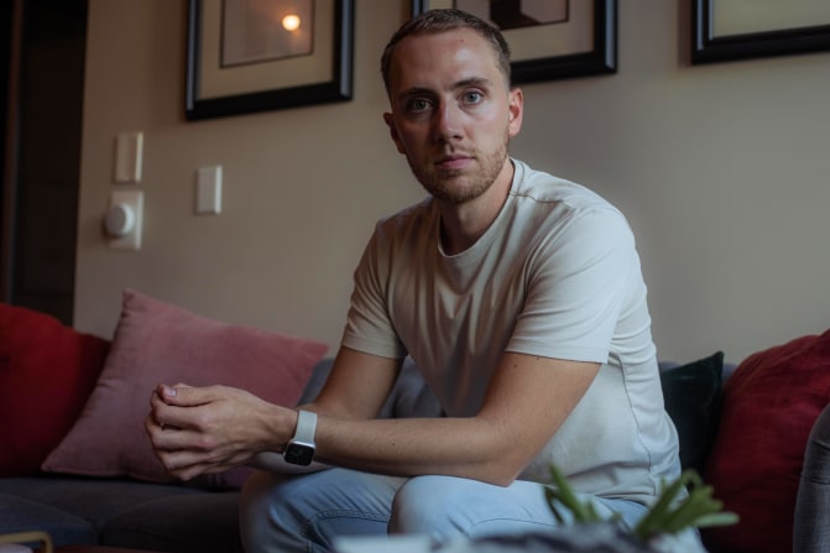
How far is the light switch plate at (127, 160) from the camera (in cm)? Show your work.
Edge pixels: (129, 132), (128, 183)
Actual size: about 15.5 cm
Apparent size = sqrt((129 - 128)^2 + (183 - 132)^2) = 51 px
Focal length: about 1030 px
Depth = focal length * actual size / apparent size = 1030 * 15.5 / 51 = 313.0 cm
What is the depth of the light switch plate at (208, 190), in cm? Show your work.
Edge pixels: (209, 166), (208, 214)
Actual size: about 13.7 cm
Apparent size = sqrt((209 - 208)^2 + (214 - 166)^2) = 48 px
Depth = focal length * actual size / apparent size = 1030 * 13.7 / 48 = 294.0 cm
